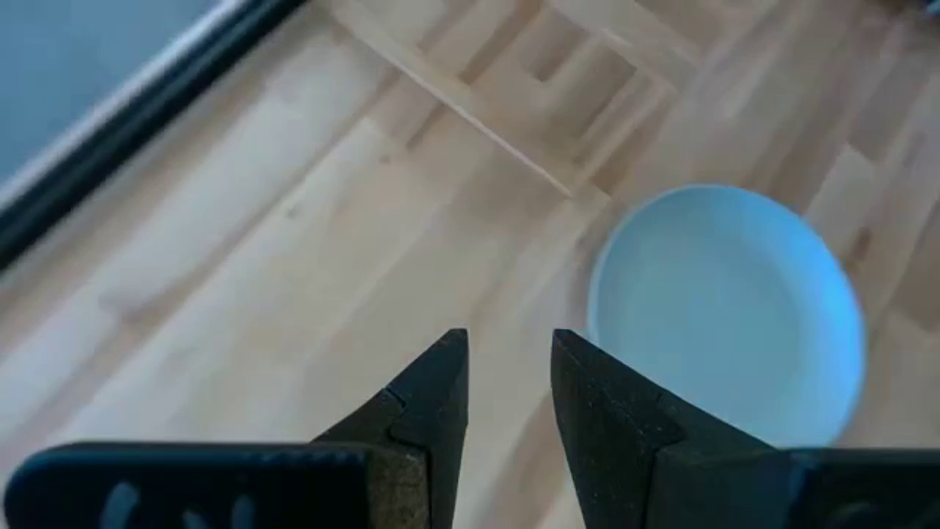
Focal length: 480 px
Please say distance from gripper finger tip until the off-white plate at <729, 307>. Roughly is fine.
12 inches
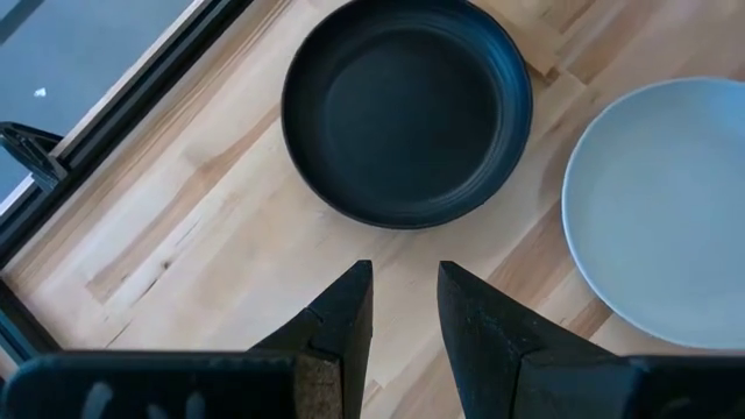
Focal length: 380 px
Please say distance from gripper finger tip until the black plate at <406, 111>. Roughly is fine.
9 inches
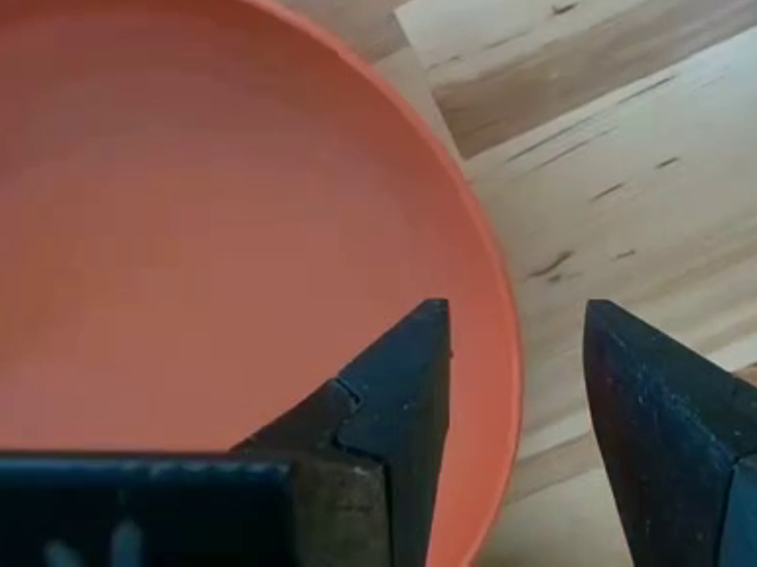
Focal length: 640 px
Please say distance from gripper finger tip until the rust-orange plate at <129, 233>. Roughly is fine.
5 inches
